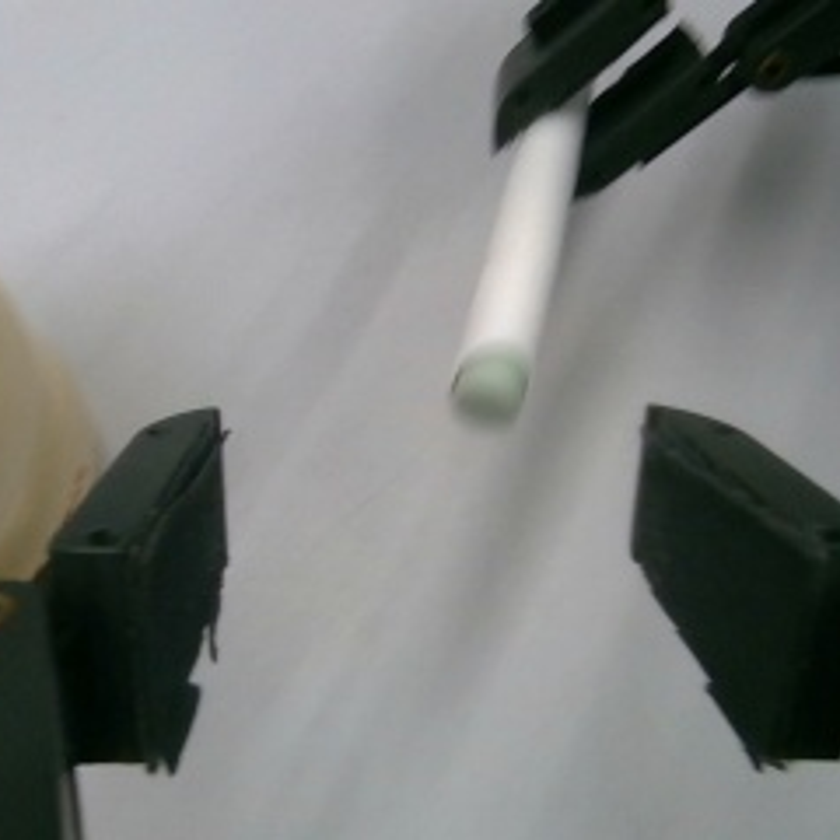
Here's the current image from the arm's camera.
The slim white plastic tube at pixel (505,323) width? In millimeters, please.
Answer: 13 mm
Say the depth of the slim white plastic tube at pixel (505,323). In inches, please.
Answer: 5.3 in
